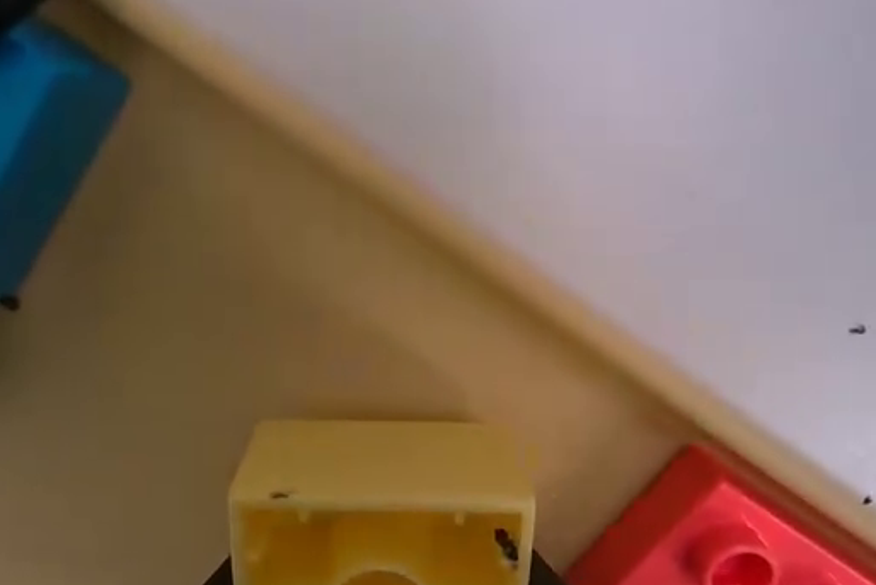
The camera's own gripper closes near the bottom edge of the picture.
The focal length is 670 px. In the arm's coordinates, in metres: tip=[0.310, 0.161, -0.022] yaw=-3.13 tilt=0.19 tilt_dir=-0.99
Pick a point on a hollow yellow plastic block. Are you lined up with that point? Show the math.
Hollow yellow plastic block: at (382, 468)
Going straight down, the gripper lands at: (379, 582)
Error right in the picture ≈ 0.001 m
Error up in the picture ≈ 0.023 m
Picture right, in the arm's axes = (cos(yaw), sin(yaw)) = (cos(-3.13), sin(-3.13)) = (-1.000, -0.012)
Picture up, in the arm's axes = (-sin(yaw), cos(yaw)) = (0.012, -1.000)
Move = error right × picture right + error up × picture up = 0.001 × (-1.000, -0.012) + 0.023 × (0.012, -1.000) = (-0.001, -0.023) m
Target = tip + move = (0.310, 0.161) + (-0.001, -0.023) = (0.309, 0.138) m
Distance to move = √((-0.001)² + (-0.023)²) = 0.023 m
Lined up (within 0.02 m)? 0.023 ≥ 0.02, so no
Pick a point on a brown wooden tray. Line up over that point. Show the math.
Brown wooden tray: at (244, 302)
Going straight down, the gripper lands at: (379, 582)
Error right in the picture ≈ -0.019 m
Error up in the picture ≈ 0.039 m
Picture right, in the arm's axes = (cos(yaw), sin(yaw)) = (cos(-3.13), sin(-3.13)) = (-1.000, -0.012)
Picture up, in the arm's axes = (-sin(yaw), cos(yaw)) = (0.012, -1.000)
Move = error right × picture right + error up × picture up = -0.019 × (-1.000, -0.012) + 0.039 × (0.012, -1.000) = (0.019, -0.039) m
Target = tip + move = (0.310, 0.161) + (0.019, -0.039) = (0.329, 0.122) m
Distance to move = √(0.019² + (-0.039)²) = 0.043 m
Lined up already (within 0.02 m)? 0.043 ≥ 0.02, so no
